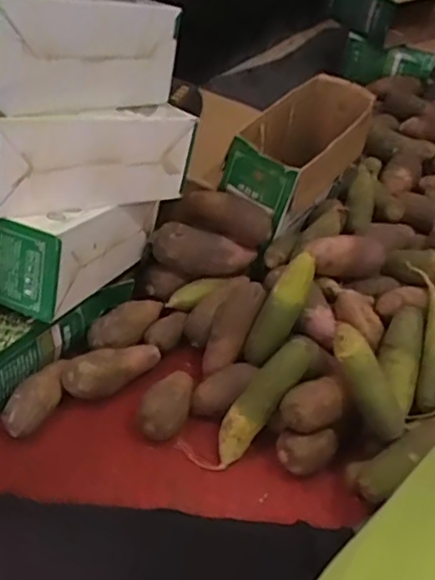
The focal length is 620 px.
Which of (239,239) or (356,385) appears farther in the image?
(239,239)

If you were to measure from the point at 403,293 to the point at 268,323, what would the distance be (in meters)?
0.23

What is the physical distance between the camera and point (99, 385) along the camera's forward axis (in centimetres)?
94.5

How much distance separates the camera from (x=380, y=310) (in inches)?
40.77

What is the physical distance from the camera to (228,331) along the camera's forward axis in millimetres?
1021

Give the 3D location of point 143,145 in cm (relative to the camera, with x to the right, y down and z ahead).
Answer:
(-11.7, -22.6, 98.2)

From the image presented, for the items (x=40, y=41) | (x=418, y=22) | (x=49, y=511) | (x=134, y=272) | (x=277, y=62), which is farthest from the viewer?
(x=277, y=62)

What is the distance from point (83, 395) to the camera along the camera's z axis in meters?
0.95

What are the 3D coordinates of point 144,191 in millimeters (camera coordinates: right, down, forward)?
(-120, -162, 1028)

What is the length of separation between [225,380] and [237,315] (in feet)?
0.39

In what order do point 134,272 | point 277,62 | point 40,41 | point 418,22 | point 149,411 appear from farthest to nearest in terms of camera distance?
1. point 277,62
2. point 418,22
3. point 134,272
4. point 149,411
5. point 40,41

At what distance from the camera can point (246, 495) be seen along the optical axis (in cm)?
91.9

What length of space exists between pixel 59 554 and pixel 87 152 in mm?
633

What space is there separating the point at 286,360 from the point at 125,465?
32.6 cm

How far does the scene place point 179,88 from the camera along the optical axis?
1.35 m

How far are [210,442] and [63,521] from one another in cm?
52.3

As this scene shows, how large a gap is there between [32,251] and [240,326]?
0.35m

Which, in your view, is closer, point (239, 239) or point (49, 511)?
point (49, 511)

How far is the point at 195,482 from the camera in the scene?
929mm

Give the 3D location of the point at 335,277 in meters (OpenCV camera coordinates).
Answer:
(0.204, -0.021, 1.098)

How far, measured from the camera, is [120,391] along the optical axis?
102.4 centimetres

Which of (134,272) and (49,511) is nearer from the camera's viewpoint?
(49,511)

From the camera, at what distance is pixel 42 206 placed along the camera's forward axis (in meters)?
0.89
